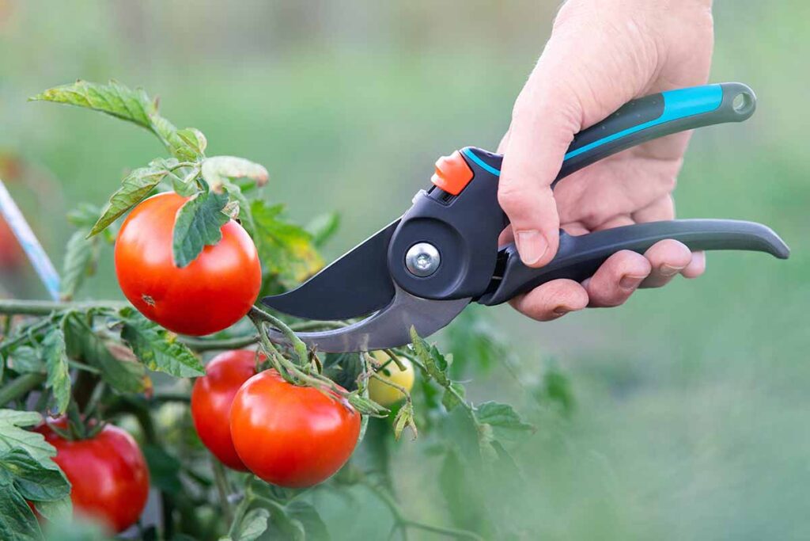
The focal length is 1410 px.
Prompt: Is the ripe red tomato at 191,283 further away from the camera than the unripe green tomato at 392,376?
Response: Nope

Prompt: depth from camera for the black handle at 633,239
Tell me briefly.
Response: That's 0.612 meters.

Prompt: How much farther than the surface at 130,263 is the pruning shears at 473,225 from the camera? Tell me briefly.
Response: Around 0.083 meters, I think.

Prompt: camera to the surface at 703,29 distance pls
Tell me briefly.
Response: Somewhere near 0.682 meters.

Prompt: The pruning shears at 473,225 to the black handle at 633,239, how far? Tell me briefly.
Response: 0.073 meters or so.

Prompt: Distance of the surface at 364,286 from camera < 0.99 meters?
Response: Yep

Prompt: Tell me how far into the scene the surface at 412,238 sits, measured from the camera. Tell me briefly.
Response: Somewhere near 0.586 meters.

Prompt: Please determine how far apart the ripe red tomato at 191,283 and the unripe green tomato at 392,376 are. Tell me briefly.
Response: ~0.128 meters

